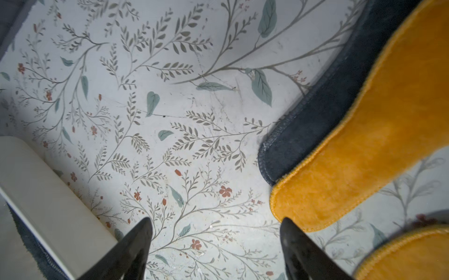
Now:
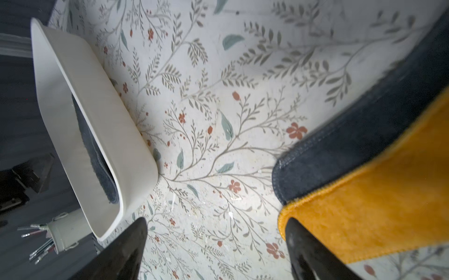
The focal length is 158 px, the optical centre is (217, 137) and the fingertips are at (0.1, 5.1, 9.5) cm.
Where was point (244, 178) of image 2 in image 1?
[201, 235]
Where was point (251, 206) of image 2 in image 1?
[213, 257]
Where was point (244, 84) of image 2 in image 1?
[181, 163]
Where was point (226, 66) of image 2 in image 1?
[165, 152]
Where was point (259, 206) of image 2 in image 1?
[219, 255]
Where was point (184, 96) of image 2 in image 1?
[135, 177]
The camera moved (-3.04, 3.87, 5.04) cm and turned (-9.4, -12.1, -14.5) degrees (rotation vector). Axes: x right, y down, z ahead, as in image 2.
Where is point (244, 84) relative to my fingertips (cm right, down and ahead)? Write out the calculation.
Same point in image 1: (181, 163)
Lens distortion: small, but non-square pixels can throw off triangulation
Depth ≈ 15.2 cm
Right of the camera ≈ 2.6 cm
Down from the camera ≈ -4.8 cm
Offset = (right, down, depth) - fingertips = (2.6, -4.8, 15.2) - (0.1, 5.1, 9.5) = (2.5, -9.9, 5.7) cm
Between the fingers? no
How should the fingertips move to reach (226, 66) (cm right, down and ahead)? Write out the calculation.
Same point in image 1: (165, 152)
Lens distortion: small, but non-square pixels can throw off triangulation
Depth ≈ 15.8 cm
Right of the camera ≈ 0.9 cm
Down from the camera ≈ -6.7 cm
Offset = (right, down, depth) - fingertips = (0.9, -6.7, 15.8) - (0.1, 5.1, 9.5) = (0.8, -11.8, 6.3) cm
Between the fingers? no
